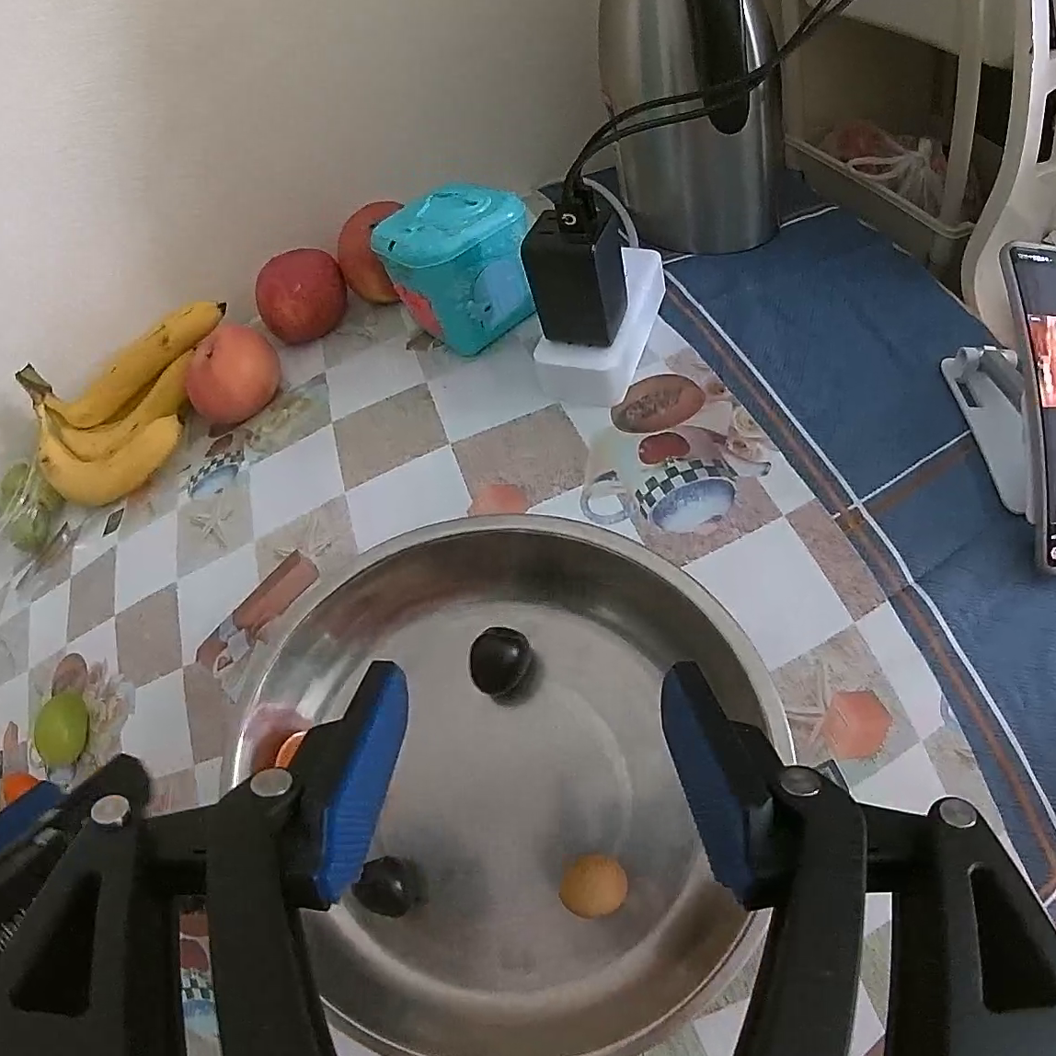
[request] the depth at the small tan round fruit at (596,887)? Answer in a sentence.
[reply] The camera's distance to the small tan round fruit at (596,887) comes out to 0.173 m.
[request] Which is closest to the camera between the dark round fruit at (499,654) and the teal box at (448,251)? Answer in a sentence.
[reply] Between the dark round fruit at (499,654) and the teal box at (448,251), the one more in the foreground is the dark round fruit.
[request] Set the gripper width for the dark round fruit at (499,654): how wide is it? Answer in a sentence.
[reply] A grasp on the dark round fruit at (499,654) requires a jaw opening of about 0.025 m.
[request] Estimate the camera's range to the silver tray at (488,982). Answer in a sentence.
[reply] The camera's distance to the silver tray at (488,982) comes out to 0.176 m.
